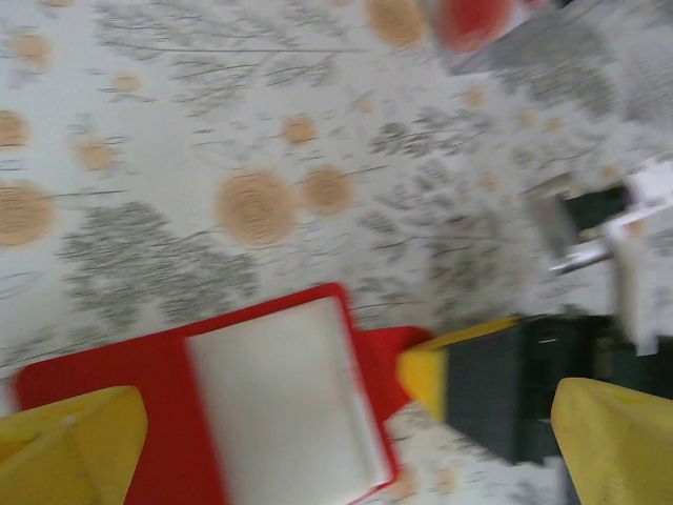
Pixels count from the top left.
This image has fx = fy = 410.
How far away from the viewer does the holder at (159, 400) sit? Give it in millimetres. Answer: 179
Roughly how much farther back than pixel (340, 397) is pixel (407, 34)? Give it in millimetres. Answer: 71
What's the range from the camera to pixel (579, 105)? Give it in millimetres. Answer: 337
depth from camera for pixel (286, 349)
Give it in millimetres. Answer: 206
Is the distance from the camera to pixel (278, 40) smaller than the distance from the camera to pixel (155, 279)? Answer: No.
For this image, is pixel (261, 391) less than 300 millimeters away from the camera? Answer: Yes.
